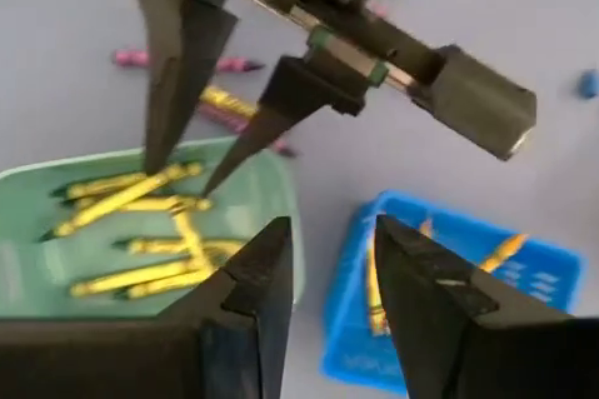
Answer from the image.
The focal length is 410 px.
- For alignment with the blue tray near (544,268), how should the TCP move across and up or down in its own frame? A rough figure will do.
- Right 6 in, down 4 in.
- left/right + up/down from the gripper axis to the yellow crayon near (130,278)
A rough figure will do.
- Left 4 in, down 4 in.
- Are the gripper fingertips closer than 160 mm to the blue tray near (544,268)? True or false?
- False.
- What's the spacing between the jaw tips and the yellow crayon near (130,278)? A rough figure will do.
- About 7 in.
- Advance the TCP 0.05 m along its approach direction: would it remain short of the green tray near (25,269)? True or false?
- True.
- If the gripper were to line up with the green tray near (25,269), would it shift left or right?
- Left.
